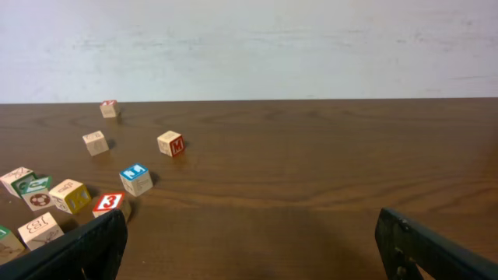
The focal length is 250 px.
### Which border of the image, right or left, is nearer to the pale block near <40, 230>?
Left.

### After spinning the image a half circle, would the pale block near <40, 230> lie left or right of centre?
Right.

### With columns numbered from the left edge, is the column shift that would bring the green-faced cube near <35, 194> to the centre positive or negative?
Positive.

